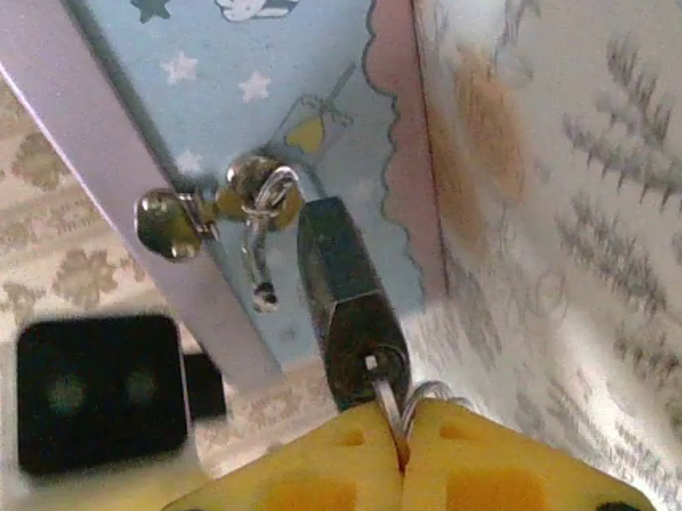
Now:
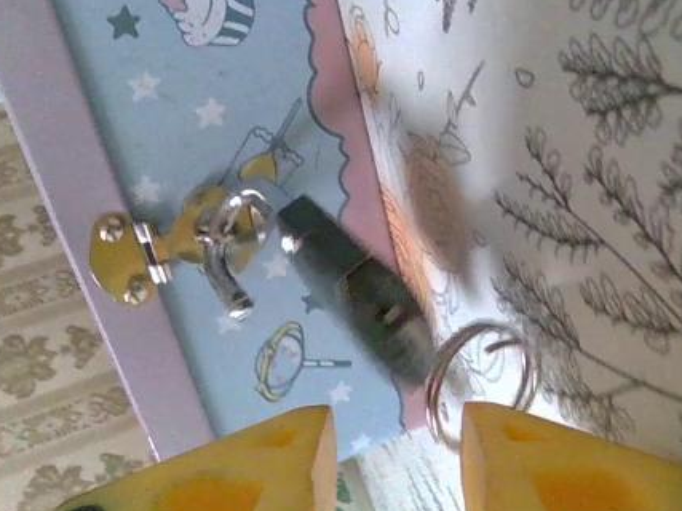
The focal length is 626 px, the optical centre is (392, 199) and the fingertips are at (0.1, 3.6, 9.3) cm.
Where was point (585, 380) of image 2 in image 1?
[670, 346]
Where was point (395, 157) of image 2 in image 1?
[444, 78]
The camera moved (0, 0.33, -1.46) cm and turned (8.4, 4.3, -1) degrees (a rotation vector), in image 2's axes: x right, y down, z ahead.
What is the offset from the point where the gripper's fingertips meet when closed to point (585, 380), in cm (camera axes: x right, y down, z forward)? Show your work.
Same point in image 1: (670, 346)
Lens distortion: small
Without the rotation = (670, 346) rotated by (-8.4, -4.3, 1) degrees = (623, 445)
Shift in y = 445 - 380 = 65 px
Pixels from centre = 445 - 199 = 246 px
Depth = (focal length * move down - pixels from centre * move ahead) / shift = (626 * 0.33 - 246 * (-1.46)) / 65 = (206.58 - (-359.16)) / 65 = 565.74 / 65 = 8.7 cm
Right of the camera = (x - centre x) * depth / focal length = (585 - 392) * 8.7 / 626 = 2.7 cm
Down from the camera = (y - centre y) * depth / focal length = (380 - 199) * 8.7 / 626 = 2.5 cm
Offset = (right, down, depth) - fingertips = (2.7, 2.5, 8.7) - (0.1, 3.6, 9.3) = (2.6, -1.1, -0.6) cm
Between the fingers? maybe
